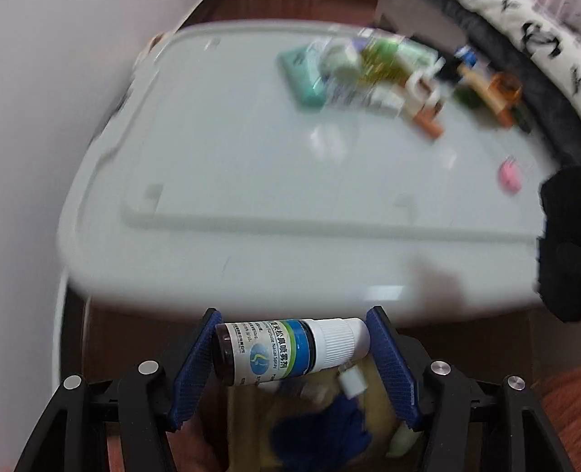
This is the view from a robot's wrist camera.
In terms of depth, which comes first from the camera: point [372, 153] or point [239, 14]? Point [372, 153]
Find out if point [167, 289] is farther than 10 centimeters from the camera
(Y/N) Y
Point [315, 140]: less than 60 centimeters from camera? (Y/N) Y
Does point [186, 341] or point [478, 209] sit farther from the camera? Point [478, 209]
